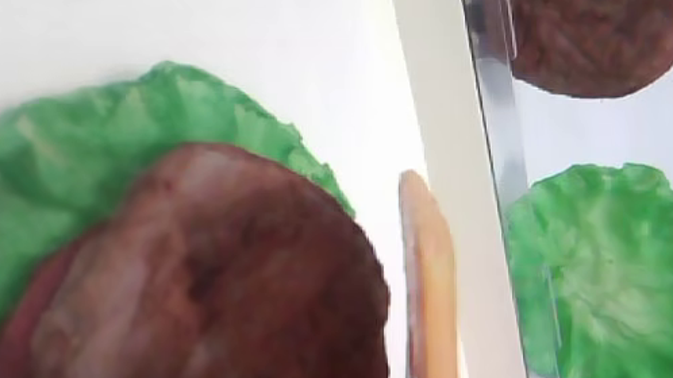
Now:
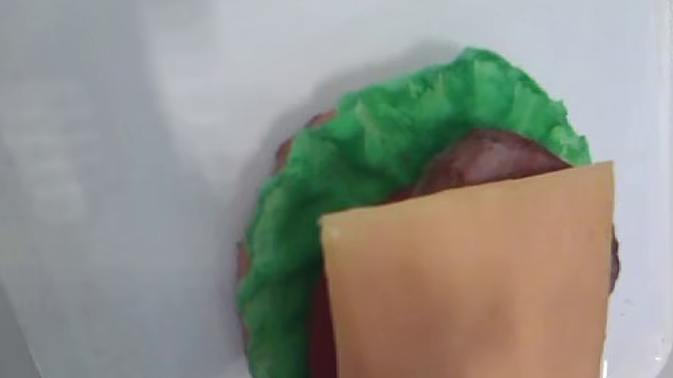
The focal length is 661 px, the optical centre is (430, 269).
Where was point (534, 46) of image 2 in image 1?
[260, 82]
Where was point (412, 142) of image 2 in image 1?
[111, 168]
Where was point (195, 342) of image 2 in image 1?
out of view
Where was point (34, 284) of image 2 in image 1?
out of view
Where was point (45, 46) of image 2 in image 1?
out of view
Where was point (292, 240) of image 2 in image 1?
out of view
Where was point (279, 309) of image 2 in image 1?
out of view
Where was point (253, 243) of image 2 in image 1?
out of view
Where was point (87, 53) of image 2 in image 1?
out of view
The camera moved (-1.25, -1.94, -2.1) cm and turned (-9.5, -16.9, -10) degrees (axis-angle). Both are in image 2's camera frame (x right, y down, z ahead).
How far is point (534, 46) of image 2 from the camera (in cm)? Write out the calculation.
In image 1: (260, 82)
Lens distortion: small
Corrected for the turn = (260, 82) rotated by (9.5, 16.9, 10) degrees = (500, -48)
Disparity in y = -48 - 46 = -94 px
Pixels from centre = -48 - 269 = -317 px
Depth = (focal length * move down - pixels from centre * move ahead) / disparity = (661 * (-1.94) - (-317) * (-2.1)) / (-94) = (-1282.34 - 665.7) / (-94) = -1948.04 / (-94) = 20.7 cm
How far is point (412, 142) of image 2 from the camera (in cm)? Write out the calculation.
In image 1: (111, 168)
Lens distortion: small
Corrected for the turn = (111, 168) rotated by (9.5, 16.9, 10) degrees = (348, 30)
Disparity in y = 30 - 142 = -112 px
Pixels from centre = 30 - 269 = -239 px
Depth = (focal length * move down - pixels from centre * move ahead) / disparity = (661 * (-1.94) - (-239) * (-2.1)) / (-112) = (-1282.34 - 501.9) / (-112) = -1784.24 / (-112) = 15.9 cm
